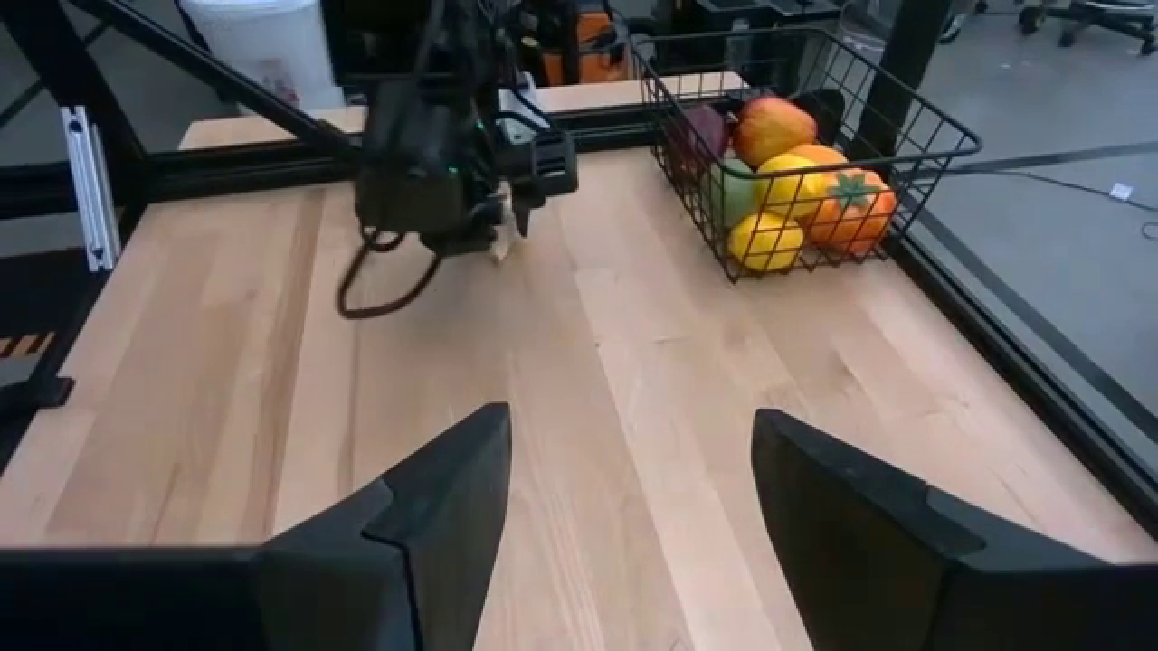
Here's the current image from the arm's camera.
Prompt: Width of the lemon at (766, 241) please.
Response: approx. 2.3 inches

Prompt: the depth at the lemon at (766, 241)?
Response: approx. 20.0 inches

